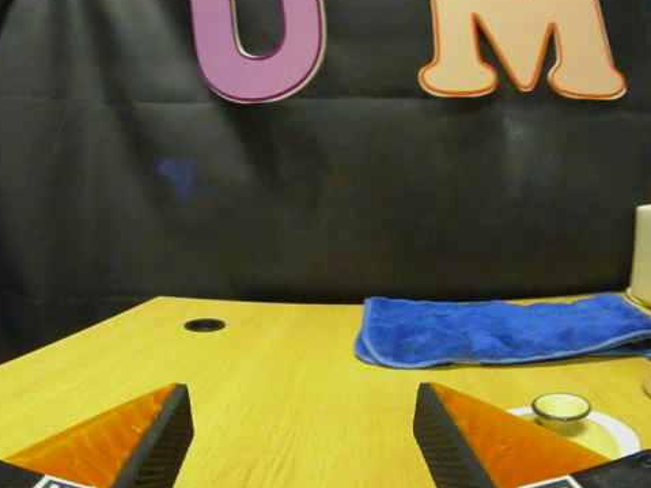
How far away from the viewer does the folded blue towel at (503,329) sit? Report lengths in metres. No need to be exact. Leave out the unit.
0.41

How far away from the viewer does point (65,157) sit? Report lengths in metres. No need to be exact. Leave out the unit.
0.54

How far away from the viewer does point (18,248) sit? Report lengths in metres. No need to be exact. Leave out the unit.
0.50

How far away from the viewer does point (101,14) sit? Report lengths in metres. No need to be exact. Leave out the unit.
0.54

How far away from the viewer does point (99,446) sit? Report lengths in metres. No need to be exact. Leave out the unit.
0.10

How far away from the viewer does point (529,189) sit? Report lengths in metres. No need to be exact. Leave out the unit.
0.56

